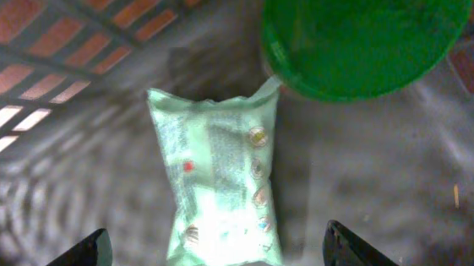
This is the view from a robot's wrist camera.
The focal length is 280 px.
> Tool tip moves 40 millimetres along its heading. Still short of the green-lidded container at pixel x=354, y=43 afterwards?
nope
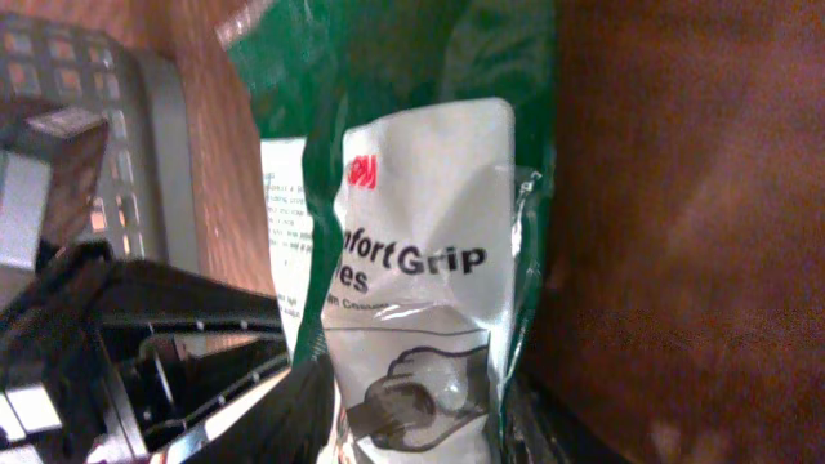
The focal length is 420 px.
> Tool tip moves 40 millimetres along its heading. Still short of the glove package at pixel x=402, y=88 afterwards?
nope
